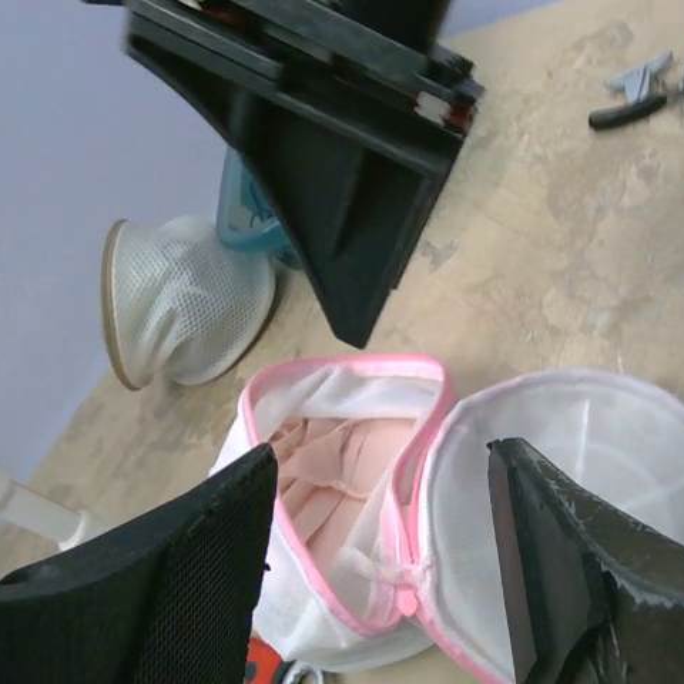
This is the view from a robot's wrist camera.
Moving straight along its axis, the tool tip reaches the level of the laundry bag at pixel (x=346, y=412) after 0.13 m.
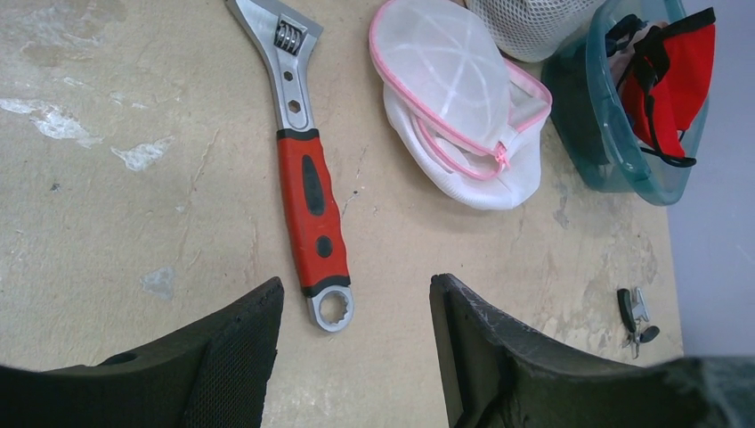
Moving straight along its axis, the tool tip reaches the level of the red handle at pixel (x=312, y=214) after 0.09 m.
